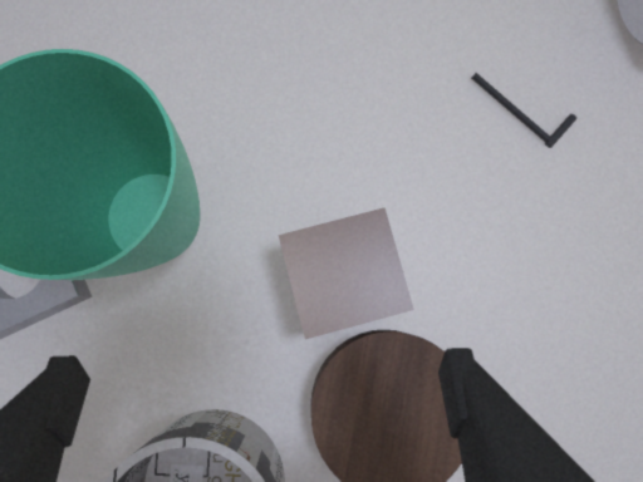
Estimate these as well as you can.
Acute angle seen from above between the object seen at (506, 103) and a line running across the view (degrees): 42
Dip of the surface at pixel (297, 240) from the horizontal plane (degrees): 0
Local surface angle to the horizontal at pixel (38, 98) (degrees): 85
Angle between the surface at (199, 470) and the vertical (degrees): 90
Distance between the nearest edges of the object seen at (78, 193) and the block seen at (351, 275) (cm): 3
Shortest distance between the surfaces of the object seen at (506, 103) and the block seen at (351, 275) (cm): 7
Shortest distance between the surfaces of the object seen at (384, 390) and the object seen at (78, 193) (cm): 6
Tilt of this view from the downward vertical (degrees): 7
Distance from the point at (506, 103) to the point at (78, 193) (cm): 17
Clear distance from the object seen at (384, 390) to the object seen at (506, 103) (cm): 9
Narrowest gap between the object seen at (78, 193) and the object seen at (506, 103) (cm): 12
